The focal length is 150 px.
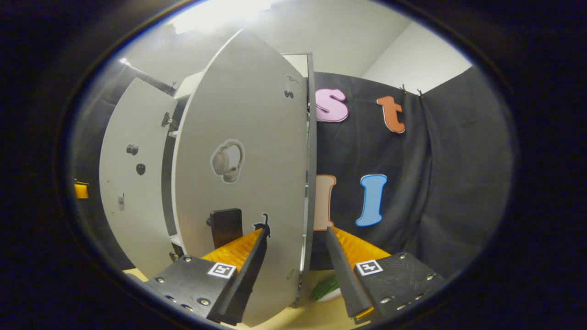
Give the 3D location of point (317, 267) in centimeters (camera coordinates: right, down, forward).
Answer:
(13.4, 65.1, 65.9)

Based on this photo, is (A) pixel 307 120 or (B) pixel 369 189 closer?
(A) pixel 307 120

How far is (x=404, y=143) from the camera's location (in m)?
0.653

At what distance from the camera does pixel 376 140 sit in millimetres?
658

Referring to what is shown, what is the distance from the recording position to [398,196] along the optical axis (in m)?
0.648

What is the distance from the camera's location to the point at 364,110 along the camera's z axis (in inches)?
26.17

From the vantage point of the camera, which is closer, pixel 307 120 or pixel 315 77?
pixel 307 120

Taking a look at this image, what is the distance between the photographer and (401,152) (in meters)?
0.653

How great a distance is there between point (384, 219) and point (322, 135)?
609 millimetres

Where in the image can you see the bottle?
(326, 288)

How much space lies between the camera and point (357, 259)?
76 mm

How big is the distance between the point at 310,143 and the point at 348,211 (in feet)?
1.684

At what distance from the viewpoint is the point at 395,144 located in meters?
0.655

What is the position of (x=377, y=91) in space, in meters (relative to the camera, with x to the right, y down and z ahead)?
(0.501, -0.529, 0.669)

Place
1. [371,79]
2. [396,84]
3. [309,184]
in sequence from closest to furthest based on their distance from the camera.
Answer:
[309,184] → [396,84] → [371,79]

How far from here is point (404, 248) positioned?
62.7cm

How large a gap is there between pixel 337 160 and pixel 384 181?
0.952ft

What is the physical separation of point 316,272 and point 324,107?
103.7 cm
